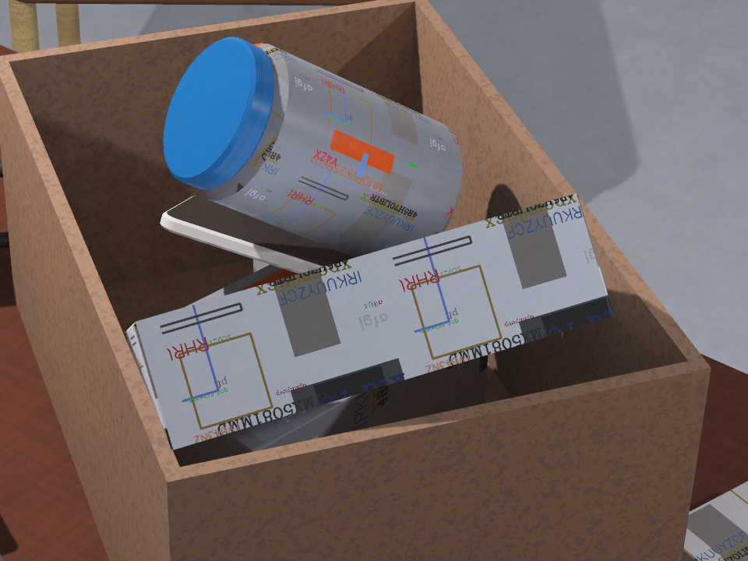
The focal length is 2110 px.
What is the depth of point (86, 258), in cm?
103.5
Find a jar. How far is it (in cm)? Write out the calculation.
Pixel: (309, 150)
Opposite edges: (174, 92), (450, 218)
Size in the image = sqrt((450 - 174)**2 + (218 - 92)**2) = 303 px
True size ~ 16.0 cm
Distance = focal length * true size / size in the image = 2110 * 16.0 / 303 = 111.4 cm
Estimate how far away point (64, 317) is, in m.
1.10
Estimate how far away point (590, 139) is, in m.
2.75
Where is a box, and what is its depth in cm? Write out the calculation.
Pixel: (369, 321)
Opposite edges: (146, 388), (595, 253)
Size in the image = sqrt((595 - 146)**2 + (388 - 253)**2) = 469 px
True size ~ 21.1 cm
Distance = focal length * true size / size in the image = 2110 * 21.1 / 469 = 94.9 cm
